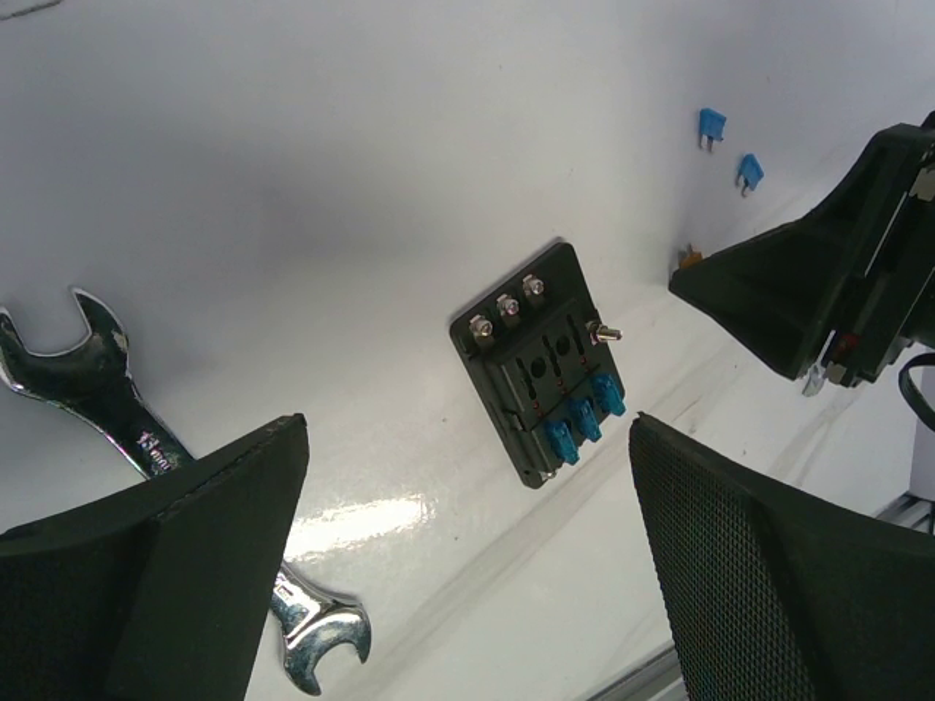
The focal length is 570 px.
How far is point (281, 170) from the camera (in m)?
0.17
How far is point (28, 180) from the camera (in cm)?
13.8
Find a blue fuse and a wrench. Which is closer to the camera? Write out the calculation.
Blue fuse: pixel (712, 123), depth ≈ 30.0 cm
Wrench: pixel (85, 380), depth ≈ 14.7 cm
Compare the depths: 14.7 < 30.0
Answer: wrench
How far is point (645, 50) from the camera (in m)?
0.27
